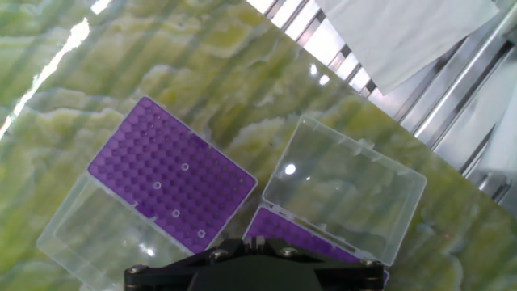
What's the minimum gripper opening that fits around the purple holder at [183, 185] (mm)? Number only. 79
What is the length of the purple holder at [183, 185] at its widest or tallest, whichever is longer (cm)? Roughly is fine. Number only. 12
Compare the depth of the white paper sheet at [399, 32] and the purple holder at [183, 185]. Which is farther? white paper sheet
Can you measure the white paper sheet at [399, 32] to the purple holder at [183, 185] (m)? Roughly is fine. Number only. 0.25
